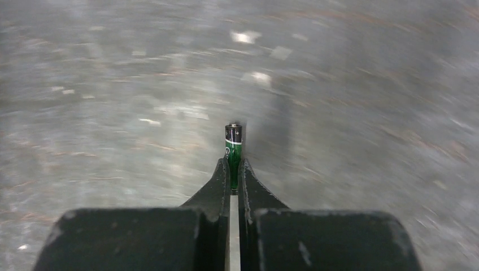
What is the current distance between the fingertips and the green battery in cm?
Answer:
2.2 centimeters
